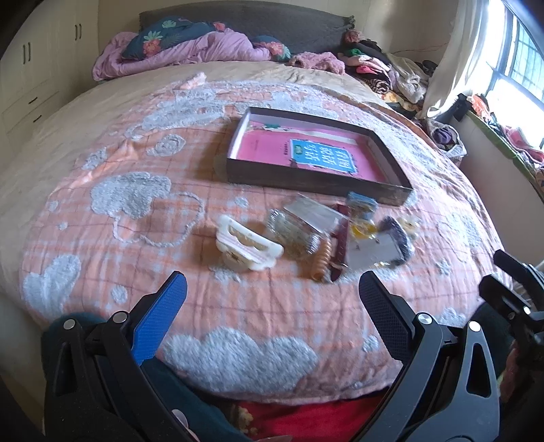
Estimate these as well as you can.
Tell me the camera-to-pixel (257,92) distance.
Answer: Approximately 61 centimeters.
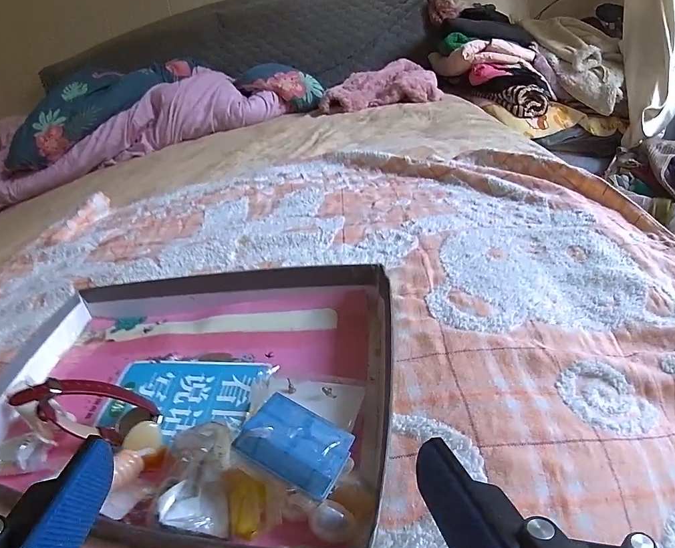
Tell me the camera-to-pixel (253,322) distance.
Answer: Approximately 33 centimeters.
